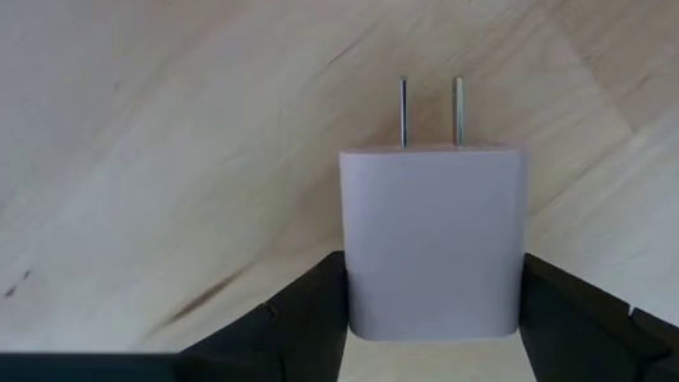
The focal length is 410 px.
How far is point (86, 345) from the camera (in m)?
0.11
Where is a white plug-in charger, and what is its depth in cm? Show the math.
Pixel: (433, 199)
Edge pixels: (343, 209), (525, 209)
Size in pixels = 525 - 343 = 182 px
Actual size ≈ 4.0 cm
Distance = focal length * actual size / size in pixels = 410 * 4.0 / 182 = 9.0 cm
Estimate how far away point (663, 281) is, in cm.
11.9
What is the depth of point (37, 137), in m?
0.10
